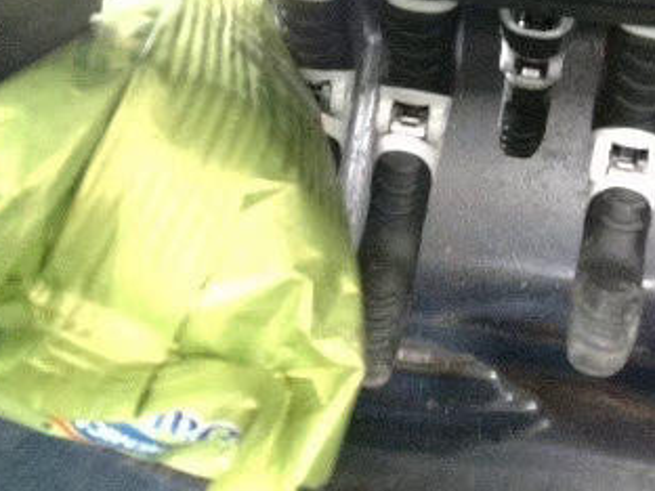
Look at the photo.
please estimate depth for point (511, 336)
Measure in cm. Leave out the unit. 35.2
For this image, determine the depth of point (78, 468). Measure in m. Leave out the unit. 0.121
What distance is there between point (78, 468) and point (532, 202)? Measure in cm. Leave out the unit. 30.1
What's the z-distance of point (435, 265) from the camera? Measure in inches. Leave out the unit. 16.1
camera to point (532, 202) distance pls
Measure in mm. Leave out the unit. 381
